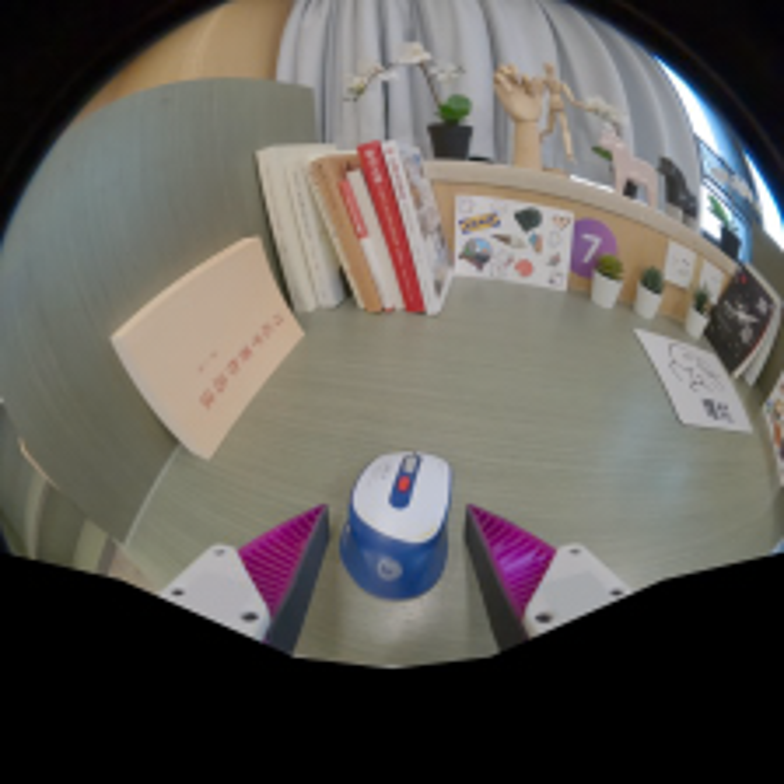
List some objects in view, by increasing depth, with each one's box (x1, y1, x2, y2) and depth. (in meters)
blue and white mouse: [340, 452, 452, 598], 0.158 m
beige paper folder: [112, 238, 304, 458], 0.247 m
book: [357, 140, 427, 312], 0.278 m
book: [308, 150, 382, 312], 0.294 m
book: [346, 168, 406, 312], 0.305 m
book: [256, 147, 318, 312], 0.363 m
book: [382, 140, 455, 315], 0.383 m
small potted plant: [592, 256, 623, 308], 0.394 m
purple round sticker: [570, 217, 616, 276], 0.398 m
book: [284, 144, 346, 308], 0.423 m
sticker sheet: [455, 196, 574, 290], 0.453 m

